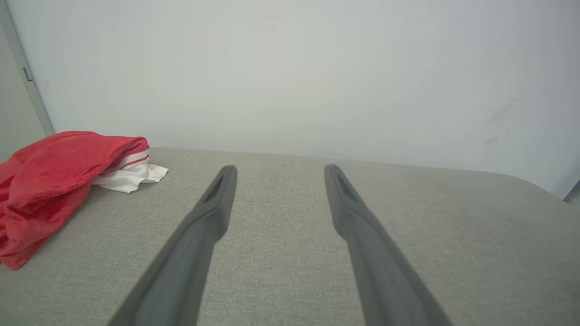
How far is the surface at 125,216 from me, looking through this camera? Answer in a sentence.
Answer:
The camera is separated from the surface at 125,216 by 11 in.
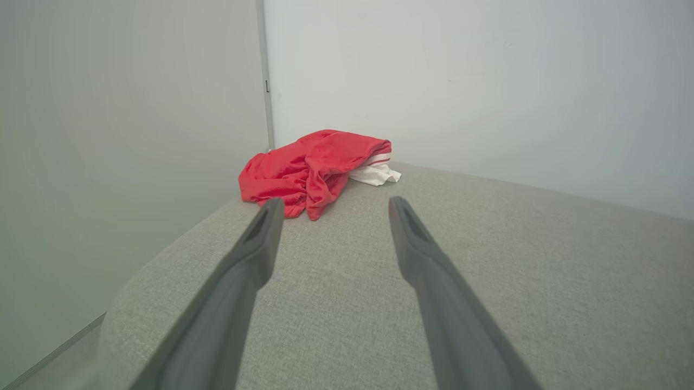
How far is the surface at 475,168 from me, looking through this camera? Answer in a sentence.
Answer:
The camera is separated from the surface at 475,168 by 28 in.
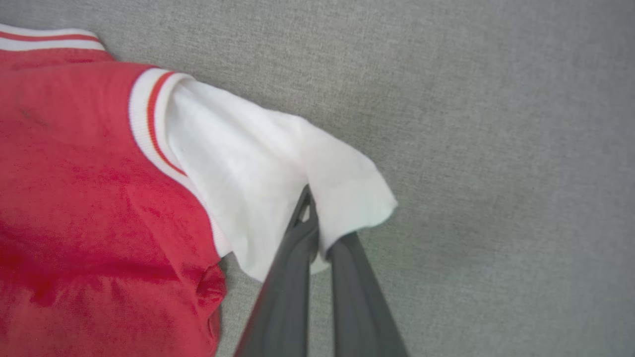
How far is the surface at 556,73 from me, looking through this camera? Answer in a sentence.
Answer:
The camera is separated from the surface at 556,73 by 6 in.
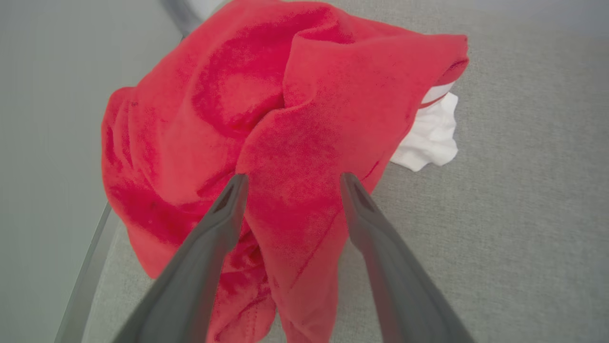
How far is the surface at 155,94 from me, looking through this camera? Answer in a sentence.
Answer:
The camera is separated from the surface at 155,94 by 6 in.
